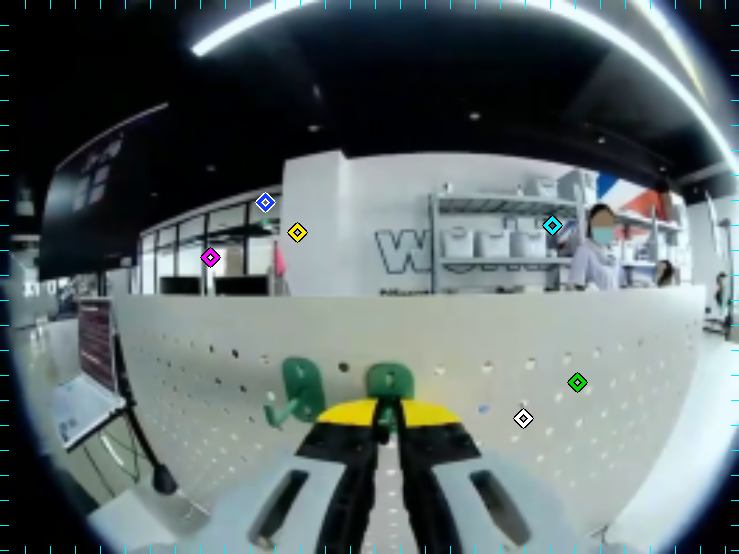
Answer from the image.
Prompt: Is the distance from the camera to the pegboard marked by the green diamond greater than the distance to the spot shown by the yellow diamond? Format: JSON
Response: {"answer": false}

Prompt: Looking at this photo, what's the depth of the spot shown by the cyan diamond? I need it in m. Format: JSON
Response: {"answer_m": 2.32}

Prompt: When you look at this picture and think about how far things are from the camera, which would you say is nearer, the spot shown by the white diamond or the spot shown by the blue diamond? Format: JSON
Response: {"answer": "spot shown by the white diamond"}

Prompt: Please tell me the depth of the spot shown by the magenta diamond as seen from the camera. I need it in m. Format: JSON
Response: {"answer_m": 3.57}

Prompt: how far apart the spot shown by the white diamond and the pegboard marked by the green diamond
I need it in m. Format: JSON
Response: {"answer_m": 0.04}

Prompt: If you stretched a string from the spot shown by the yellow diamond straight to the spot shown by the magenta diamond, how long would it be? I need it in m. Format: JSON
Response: {"answer_m": 2.38}

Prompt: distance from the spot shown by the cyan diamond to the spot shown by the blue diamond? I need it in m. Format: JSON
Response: {"answer_m": 4.03}

